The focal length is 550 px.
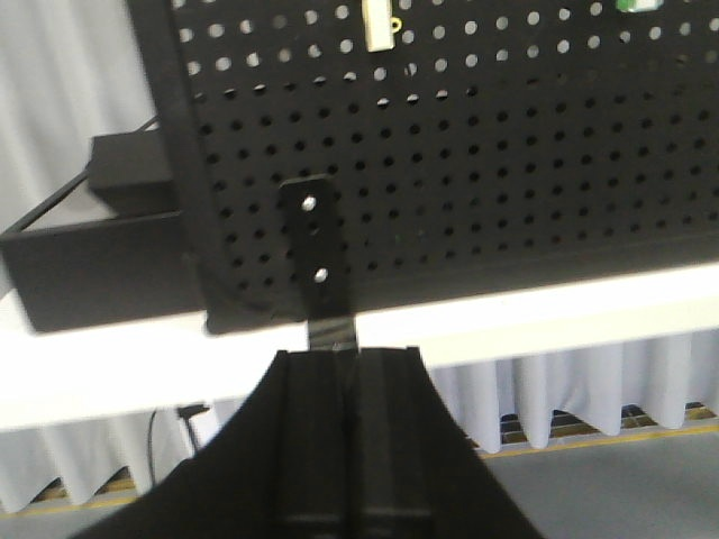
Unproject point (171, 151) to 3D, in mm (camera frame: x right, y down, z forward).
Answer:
(-94, -52, 300)

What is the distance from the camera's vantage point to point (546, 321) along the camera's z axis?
33.7cm

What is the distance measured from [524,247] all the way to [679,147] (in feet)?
0.33

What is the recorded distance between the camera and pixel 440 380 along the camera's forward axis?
3.949 ft

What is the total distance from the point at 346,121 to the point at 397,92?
0.03 m

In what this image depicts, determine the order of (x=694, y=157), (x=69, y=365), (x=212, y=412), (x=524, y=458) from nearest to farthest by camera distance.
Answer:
(x=694, y=157), (x=69, y=365), (x=212, y=412), (x=524, y=458)

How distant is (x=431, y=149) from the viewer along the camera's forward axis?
1.014 ft

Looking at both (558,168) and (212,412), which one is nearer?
(558,168)

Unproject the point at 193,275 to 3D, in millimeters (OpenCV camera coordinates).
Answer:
(-91, 17, 332)

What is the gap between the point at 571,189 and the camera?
12.71 inches

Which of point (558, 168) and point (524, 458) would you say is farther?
point (524, 458)

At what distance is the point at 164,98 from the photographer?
0.29 m

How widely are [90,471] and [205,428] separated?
0.83m

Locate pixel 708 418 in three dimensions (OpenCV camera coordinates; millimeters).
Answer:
(841, 399, 1298)

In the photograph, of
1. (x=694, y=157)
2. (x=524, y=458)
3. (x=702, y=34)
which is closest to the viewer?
(x=702, y=34)

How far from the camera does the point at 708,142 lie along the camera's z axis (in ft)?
1.04

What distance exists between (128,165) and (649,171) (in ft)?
1.03

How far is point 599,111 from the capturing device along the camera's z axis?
0.30 m

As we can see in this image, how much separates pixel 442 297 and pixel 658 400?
3.815ft

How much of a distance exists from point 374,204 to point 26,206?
94.9cm

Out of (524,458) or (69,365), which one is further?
(524,458)

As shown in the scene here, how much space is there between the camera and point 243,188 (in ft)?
1.02

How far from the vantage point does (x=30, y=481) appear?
4.340ft
